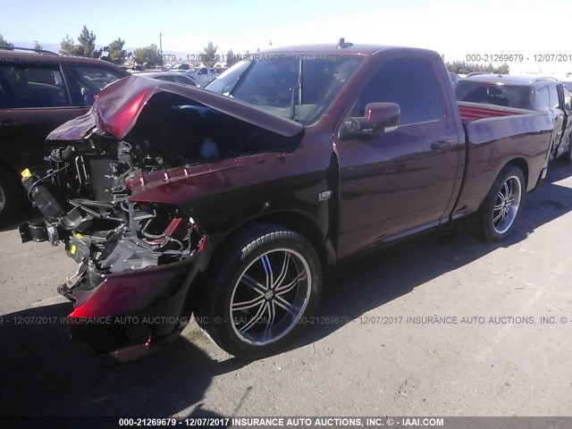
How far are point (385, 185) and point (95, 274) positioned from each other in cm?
209

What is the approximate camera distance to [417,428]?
2.43 m

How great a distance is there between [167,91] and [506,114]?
169 inches

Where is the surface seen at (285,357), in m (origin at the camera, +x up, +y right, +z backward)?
(-0.95, 0.00, -2.94)

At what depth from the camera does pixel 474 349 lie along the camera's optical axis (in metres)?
3.09

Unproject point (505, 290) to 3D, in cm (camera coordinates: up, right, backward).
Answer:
(-68, 195, -390)

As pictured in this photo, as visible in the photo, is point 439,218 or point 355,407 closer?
point 355,407

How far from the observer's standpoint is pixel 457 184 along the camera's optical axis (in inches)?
158

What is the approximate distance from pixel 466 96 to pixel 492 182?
12.9 feet

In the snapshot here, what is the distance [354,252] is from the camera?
3379mm

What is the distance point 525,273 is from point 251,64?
10.7 ft

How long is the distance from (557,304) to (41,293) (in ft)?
14.1

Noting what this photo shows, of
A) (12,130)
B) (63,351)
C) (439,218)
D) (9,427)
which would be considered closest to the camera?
(9,427)

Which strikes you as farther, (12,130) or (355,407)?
(12,130)

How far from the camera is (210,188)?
8.11 feet

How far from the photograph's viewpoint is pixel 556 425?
2438 millimetres

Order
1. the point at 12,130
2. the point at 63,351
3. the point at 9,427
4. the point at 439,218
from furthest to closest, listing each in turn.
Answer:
the point at 12,130 → the point at 439,218 → the point at 63,351 → the point at 9,427

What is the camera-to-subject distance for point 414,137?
3.51 m

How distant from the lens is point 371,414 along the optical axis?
98.0 inches

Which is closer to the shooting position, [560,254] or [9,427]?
[9,427]

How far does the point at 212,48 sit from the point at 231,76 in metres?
42.9

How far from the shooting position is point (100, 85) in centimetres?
584

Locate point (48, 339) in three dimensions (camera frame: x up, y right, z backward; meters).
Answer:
(-0.86, -1.64, -3.04)
